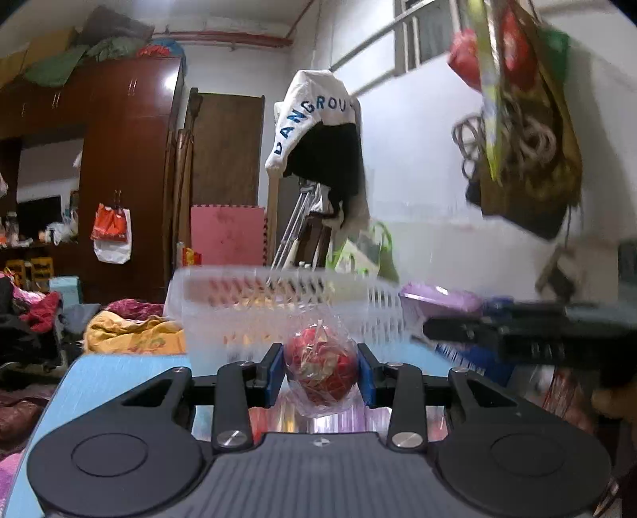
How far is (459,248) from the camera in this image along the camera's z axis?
0.889 m

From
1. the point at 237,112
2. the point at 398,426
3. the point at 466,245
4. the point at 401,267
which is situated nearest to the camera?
the point at 398,426

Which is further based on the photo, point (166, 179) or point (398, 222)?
point (166, 179)

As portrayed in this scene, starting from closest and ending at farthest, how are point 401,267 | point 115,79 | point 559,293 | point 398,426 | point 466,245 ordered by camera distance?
point 398,426 → point 559,293 → point 466,245 → point 401,267 → point 115,79

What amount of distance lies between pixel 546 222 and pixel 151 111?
101.02 inches

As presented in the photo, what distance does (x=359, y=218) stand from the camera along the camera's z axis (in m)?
1.459

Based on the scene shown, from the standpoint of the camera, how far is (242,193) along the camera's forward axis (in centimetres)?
277.5

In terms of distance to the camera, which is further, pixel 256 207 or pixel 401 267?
pixel 256 207

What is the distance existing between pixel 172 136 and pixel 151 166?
365mm

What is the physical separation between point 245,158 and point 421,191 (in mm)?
2169

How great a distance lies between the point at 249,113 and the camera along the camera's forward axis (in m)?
2.578

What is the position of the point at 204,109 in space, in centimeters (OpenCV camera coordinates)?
(-111.5, -169.6, 240.0)

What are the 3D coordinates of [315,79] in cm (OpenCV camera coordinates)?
(-1.4, -100.5, 122.0)

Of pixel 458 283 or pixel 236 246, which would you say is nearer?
pixel 458 283

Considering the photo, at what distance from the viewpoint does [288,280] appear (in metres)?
0.434

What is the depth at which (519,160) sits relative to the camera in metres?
0.441

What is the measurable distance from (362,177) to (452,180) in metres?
0.605

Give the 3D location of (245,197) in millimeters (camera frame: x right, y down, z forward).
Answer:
(-716, -842, 2797)

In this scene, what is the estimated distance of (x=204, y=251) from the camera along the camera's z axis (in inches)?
103.54

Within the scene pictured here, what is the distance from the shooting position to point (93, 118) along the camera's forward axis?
5.289 ft

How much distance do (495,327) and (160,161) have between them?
2.456 metres

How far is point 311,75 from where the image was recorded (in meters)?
1.204

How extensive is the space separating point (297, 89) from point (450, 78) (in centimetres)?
70.2
